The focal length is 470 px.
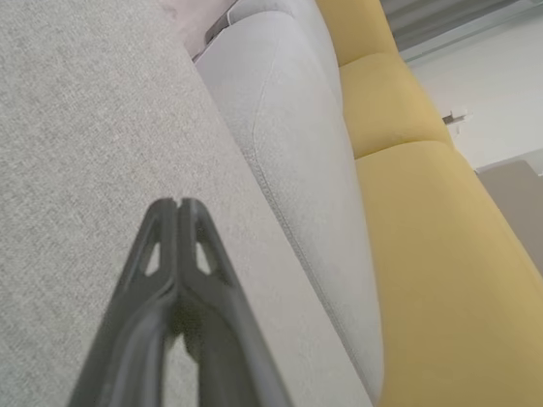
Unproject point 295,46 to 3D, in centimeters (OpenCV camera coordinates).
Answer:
(6.0, -40.0, 122.1)

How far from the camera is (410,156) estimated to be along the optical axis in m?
1.65

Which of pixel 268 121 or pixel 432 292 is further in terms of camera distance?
pixel 432 292

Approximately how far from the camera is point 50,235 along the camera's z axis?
0.16 metres

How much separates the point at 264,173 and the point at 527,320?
633 mm

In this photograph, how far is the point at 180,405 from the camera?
0.20 meters

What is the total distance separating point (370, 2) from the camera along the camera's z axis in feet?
8.80

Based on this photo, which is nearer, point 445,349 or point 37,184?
point 37,184

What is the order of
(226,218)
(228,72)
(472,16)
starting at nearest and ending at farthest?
(226,218)
(228,72)
(472,16)

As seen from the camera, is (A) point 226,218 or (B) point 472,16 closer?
(A) point 226,218

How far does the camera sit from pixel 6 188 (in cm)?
14.8

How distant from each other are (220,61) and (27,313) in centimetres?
92.9

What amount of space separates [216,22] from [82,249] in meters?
1.87

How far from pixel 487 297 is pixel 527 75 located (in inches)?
71.59

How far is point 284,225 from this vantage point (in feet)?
2.18

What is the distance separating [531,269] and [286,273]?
0.93 m

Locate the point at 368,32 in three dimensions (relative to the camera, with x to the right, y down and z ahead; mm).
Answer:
(521, -944, 2700)

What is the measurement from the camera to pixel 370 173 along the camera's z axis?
5.464 feet

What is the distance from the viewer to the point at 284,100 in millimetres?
834

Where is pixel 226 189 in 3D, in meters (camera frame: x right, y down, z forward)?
(-0.032, -0.010, 0.335)

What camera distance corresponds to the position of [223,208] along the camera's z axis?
313 millimetres

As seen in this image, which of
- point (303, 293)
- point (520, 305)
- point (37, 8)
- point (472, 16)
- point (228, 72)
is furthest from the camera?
point (472, 16)

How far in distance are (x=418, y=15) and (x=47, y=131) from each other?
12.254ft
